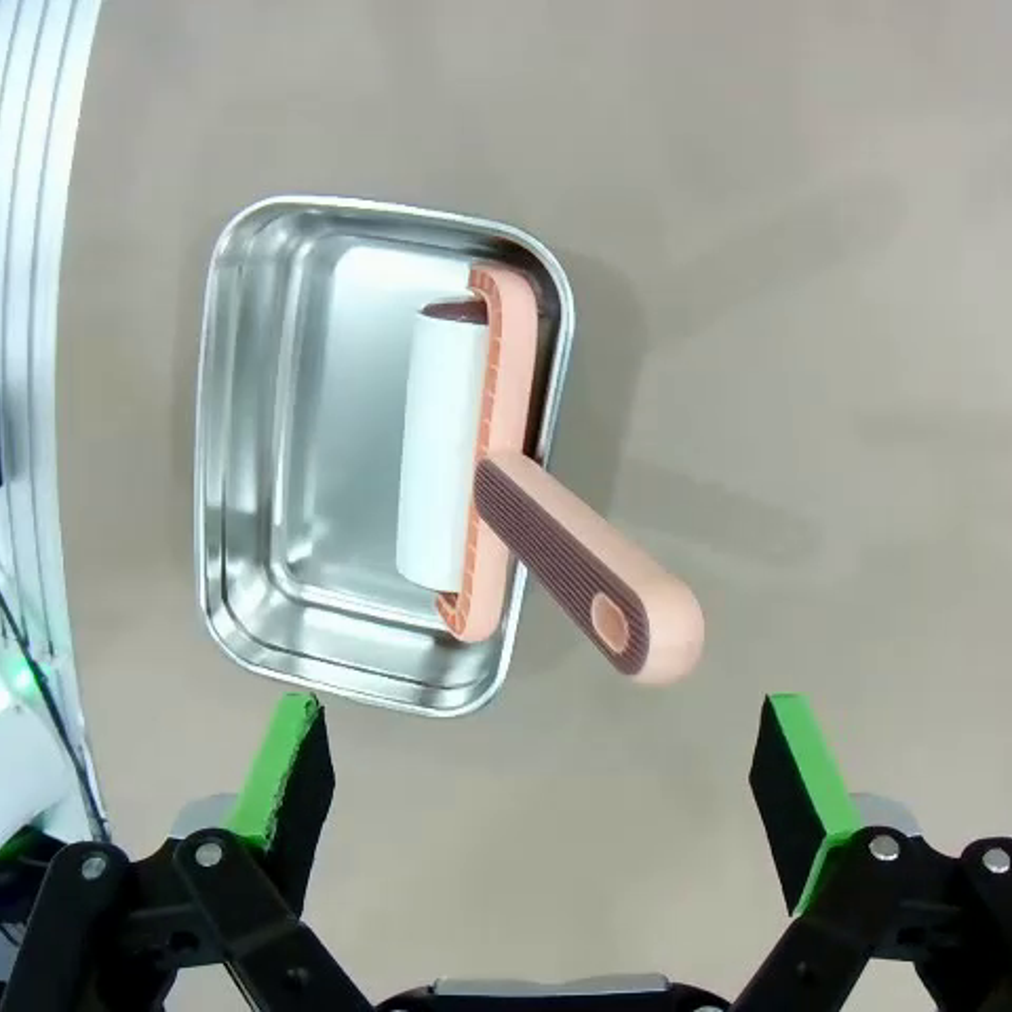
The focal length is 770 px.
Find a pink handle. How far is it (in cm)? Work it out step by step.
Position in the image: (570, 561)
Edge pixels: (553, 597), (618, 532)
Apparent size = √((618 − 553)² + (597 − 532)²) = 92 px
Real size ≈ 2.5 cm
Distance = focal length × real size ÷ apparent size = 770 × 2.5 ÷ 92 = 20.9 cm
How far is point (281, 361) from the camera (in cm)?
29.8
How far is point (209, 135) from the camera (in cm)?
27.3
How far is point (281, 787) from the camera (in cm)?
10.6
